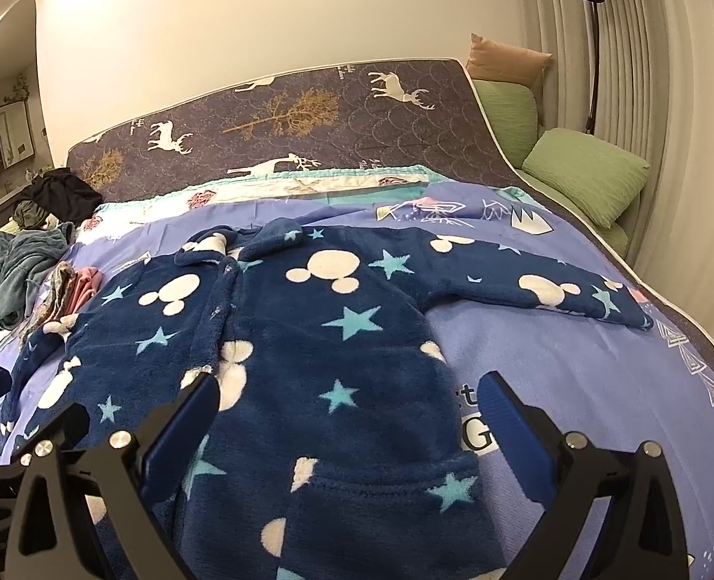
Measured from the camera, the bed sheet @ (578, 369) is 9.3 inches away.
The surface at (96, 324) sits 11.3 inches from the camera.
The estimated depth of the surface at (295, 358) from the camera is 9.8 inches.
The camera is separated from the surface at (374, 547) by 4.9 inches.
Looking through the camera, the surface at (135, 134) is about 40.6 inches away.
The scene depth at the surface at (507, 84) is 42.2 inches.
The depth of the surface at (585, 113) is 36.1 inches.
